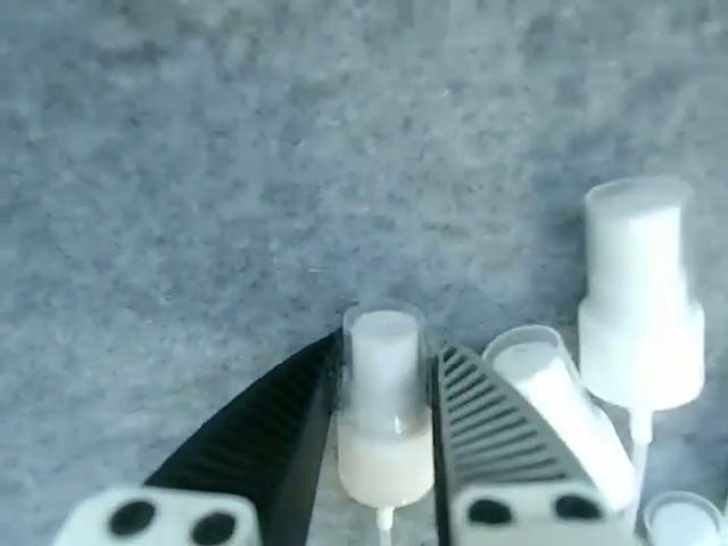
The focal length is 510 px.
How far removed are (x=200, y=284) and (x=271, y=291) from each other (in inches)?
0.58

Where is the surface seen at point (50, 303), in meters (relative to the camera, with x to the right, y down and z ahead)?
(-0.068, 0.007, 0.112)

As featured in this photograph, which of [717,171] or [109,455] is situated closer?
[717,171]

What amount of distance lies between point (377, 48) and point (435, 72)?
0.035 feet

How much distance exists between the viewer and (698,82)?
86mm

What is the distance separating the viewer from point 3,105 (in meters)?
0.094

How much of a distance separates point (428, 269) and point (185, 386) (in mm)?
63

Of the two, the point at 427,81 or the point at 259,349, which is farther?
the point at 259,349

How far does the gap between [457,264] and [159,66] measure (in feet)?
0.215

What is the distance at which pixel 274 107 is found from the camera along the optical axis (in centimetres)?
9.2

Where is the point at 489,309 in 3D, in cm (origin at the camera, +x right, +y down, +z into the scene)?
(2.6, 0.8, 10.6)

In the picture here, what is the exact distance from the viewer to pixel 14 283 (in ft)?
0.362

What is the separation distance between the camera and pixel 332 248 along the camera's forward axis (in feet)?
0.336

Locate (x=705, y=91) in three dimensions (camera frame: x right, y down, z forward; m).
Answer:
(0.057, -0.030, 0.086)

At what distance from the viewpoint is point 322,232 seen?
0.101 m

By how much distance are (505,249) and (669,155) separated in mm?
32

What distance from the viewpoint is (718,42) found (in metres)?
0.083

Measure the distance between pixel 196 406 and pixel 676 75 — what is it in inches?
4.63

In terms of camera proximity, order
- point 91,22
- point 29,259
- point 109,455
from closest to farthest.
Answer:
1. point 91,22
2. point 29,259
3. point 109,455

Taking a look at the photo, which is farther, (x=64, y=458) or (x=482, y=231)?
(x=64, y=458)

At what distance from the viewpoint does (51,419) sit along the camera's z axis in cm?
12.6

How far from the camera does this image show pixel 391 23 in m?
0.085

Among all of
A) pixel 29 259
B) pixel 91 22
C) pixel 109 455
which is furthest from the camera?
pixel 109 455
